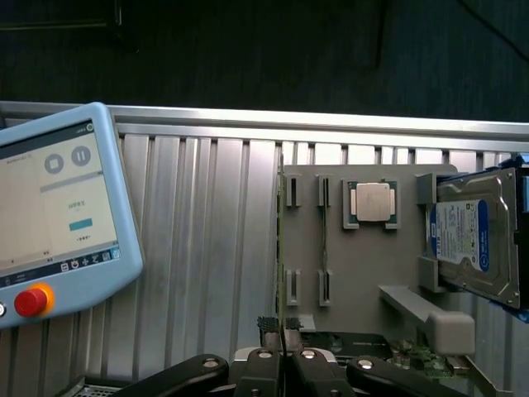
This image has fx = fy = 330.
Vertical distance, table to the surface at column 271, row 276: 0 mm
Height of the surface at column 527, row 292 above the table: 148 mm
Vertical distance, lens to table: 392 mm
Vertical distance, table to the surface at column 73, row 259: 39 mm
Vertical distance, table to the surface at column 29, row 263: 38 mm
